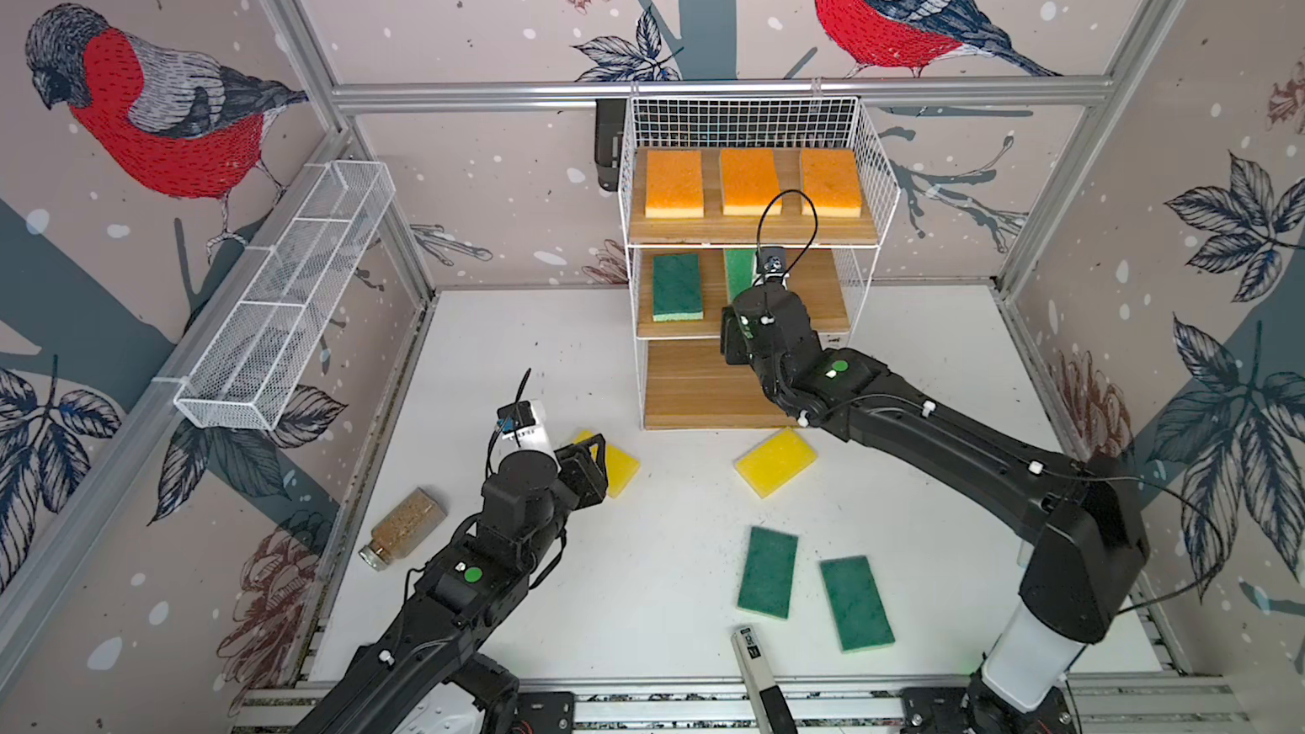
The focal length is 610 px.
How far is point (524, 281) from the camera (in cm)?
127.3
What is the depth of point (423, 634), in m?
0.519
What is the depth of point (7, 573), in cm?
51.4
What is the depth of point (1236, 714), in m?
0.762
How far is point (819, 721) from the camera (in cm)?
75.9
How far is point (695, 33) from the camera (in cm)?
91.6
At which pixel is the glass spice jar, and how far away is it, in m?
(413, 519), 0.878 m
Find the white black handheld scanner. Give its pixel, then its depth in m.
(779, 732), 0.692 m
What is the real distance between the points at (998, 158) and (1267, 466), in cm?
59.7
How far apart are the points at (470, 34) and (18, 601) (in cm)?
81.2
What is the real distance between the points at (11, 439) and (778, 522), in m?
0.839
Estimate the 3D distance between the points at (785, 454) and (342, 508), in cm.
72.1
